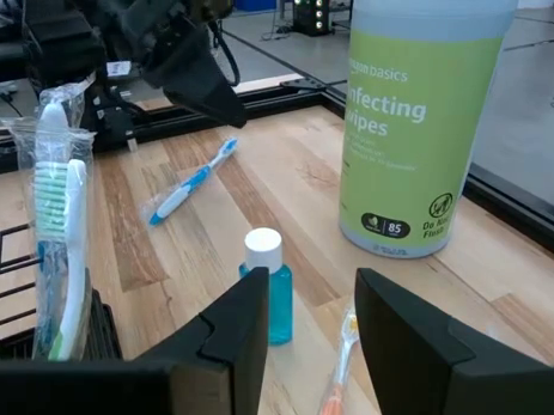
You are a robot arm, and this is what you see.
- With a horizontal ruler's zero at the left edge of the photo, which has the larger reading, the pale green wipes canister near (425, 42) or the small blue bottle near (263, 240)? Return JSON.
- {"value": "the pale green wipes canister"}
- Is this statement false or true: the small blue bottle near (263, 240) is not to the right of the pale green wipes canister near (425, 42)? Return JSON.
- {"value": "true"}
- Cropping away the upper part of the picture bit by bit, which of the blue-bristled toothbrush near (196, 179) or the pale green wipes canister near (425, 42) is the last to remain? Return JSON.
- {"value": "the blue-bristled toothbrush"}
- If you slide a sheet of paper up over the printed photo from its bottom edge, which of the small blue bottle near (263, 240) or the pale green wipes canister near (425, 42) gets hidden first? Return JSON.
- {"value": "the small blue bottle"}
